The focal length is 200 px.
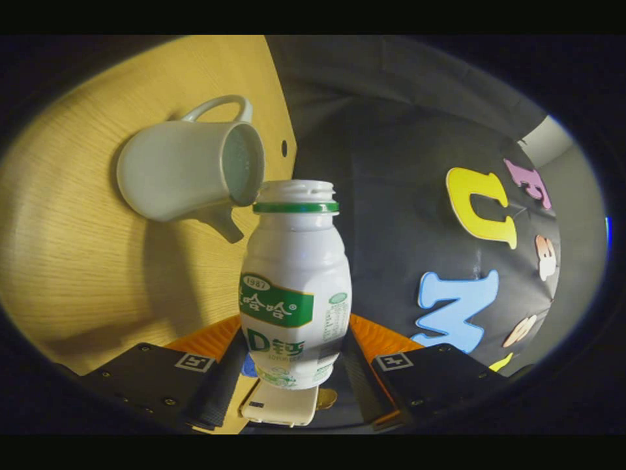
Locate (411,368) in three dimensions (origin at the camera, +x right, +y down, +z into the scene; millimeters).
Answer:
(49, 64, 57)

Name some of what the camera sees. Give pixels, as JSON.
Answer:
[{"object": "table", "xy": [72, 261]}, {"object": "water bottle", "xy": [295, 281]}, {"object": "lidless teapot", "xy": [189, 170]}]

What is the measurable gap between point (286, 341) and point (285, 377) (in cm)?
4.4

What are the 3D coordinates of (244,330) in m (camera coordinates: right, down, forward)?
(-0.038, 0.063, 0.097)

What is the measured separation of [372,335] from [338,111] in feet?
2.224

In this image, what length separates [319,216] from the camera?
0.085 metres

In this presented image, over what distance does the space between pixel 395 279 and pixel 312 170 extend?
42.5cm

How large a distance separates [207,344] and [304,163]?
22.82 inches

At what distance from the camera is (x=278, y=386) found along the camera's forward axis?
0.315 feet

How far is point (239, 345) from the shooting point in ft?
0.309

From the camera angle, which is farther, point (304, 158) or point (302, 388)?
point (304, 158)

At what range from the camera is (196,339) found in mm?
81

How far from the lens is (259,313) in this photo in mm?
85

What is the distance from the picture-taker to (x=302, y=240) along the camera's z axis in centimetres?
8.3

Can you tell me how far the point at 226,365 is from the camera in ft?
0.224

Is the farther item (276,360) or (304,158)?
(304,158)

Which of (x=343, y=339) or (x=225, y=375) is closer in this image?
(x=225, y=375)

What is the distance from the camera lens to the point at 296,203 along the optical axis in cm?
8.1
